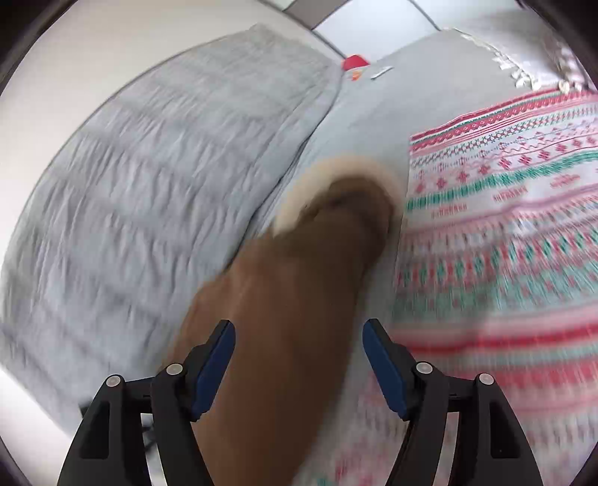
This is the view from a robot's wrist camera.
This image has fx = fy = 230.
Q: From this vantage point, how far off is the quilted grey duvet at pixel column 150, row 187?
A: 0.375 m
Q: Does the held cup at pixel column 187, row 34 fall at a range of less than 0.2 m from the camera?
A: Not in view
